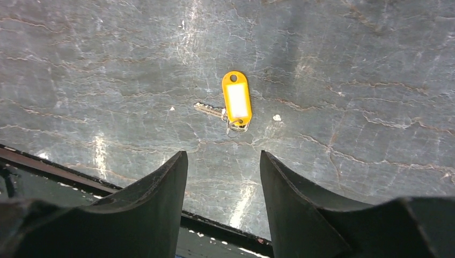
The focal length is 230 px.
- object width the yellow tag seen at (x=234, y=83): 2.1 centimetres
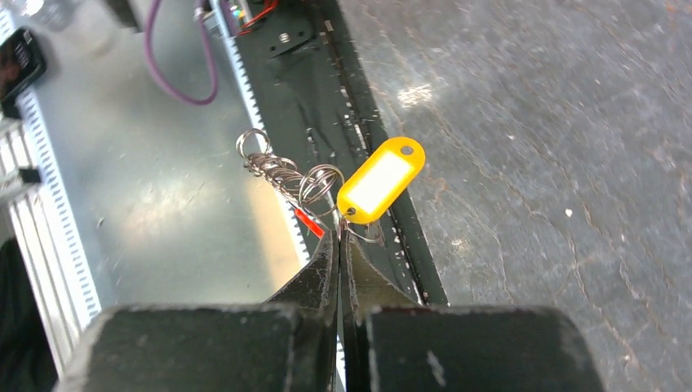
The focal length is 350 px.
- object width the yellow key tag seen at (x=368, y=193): 2.1 centimetres
